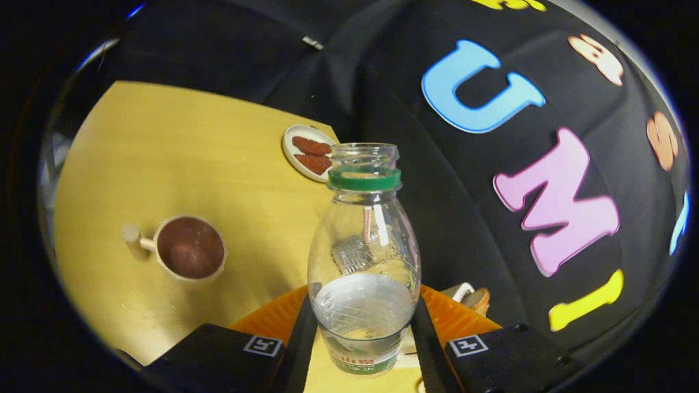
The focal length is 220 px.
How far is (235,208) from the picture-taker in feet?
1.173

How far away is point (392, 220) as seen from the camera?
98mm

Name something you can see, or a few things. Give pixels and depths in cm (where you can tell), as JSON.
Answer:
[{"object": "small white plate", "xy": [307, 151], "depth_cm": 58.6}, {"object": "white cup", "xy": [191, 248], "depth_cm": 20.8}, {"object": "orange ribbed coaster", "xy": [454, 321], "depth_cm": 8.6}, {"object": "yellow table", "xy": [197, 161], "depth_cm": 35.7}, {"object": "clear plastic bottle", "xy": [364, 263]}]

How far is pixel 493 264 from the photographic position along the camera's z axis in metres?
0.479

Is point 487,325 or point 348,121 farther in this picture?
point 348,121

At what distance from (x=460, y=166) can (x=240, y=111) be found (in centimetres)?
64.1

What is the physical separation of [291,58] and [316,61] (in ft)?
0.403

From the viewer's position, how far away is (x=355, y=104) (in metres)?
0.775

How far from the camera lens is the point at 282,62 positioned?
0.827 metres

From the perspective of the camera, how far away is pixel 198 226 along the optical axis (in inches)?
7.78

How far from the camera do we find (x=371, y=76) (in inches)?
28.06

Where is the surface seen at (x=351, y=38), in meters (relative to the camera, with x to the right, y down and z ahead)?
(-0.008, -0.798, 0.747)

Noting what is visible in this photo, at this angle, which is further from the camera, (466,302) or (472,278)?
(472,278)

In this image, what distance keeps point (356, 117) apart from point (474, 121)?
0.426 m

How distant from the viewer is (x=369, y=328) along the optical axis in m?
0.096

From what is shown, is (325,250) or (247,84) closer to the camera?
(325,250)

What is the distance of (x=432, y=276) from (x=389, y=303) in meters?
0.582

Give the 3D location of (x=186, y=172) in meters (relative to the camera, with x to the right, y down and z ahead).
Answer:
(-0.298, -0.049, 0.325)
